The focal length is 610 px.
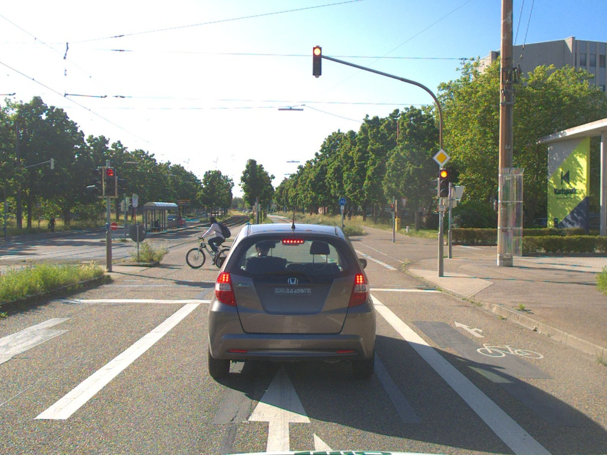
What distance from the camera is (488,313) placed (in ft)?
37.0

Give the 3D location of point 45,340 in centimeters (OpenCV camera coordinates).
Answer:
(-339, 142, 810)

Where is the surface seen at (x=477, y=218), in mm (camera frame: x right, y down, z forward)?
(14037, -704, 49181)

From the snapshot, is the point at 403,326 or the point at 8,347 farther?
the point at 403,326

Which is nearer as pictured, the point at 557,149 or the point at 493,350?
the point at 493,350

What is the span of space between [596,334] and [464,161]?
48.3m

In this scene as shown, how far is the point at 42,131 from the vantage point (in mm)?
65315

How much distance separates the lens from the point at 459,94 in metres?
57.8

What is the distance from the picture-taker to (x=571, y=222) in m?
50.1

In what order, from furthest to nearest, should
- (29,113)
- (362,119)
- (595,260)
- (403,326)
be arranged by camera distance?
1. (362,119)
2. (29,113)
3. (595,260)
4. (403,326)

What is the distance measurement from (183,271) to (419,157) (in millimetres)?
39217

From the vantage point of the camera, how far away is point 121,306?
1134 cm

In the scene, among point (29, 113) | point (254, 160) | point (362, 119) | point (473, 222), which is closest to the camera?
point (473, 222)

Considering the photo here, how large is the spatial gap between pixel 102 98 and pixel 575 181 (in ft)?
133

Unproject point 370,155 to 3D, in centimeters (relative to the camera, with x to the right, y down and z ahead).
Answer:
(826, -854, 7584)

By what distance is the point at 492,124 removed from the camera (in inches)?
2427

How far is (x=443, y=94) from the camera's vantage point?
196 feet

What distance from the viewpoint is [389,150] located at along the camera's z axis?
2592 inches

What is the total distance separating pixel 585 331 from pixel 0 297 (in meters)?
9.33

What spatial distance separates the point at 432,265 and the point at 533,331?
14324mm

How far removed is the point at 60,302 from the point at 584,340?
9.26 m

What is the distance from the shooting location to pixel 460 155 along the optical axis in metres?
55.6

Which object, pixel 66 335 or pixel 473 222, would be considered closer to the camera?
pixel 66 335
